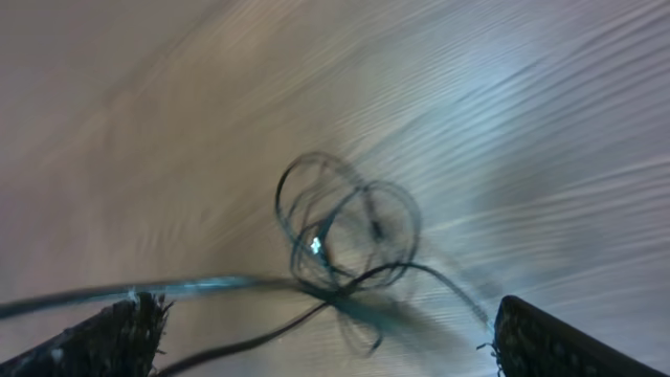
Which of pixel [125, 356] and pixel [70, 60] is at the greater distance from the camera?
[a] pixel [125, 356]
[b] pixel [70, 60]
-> b
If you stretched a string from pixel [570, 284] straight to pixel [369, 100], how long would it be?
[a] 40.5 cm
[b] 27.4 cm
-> b
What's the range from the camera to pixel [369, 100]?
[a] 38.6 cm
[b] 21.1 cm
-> a
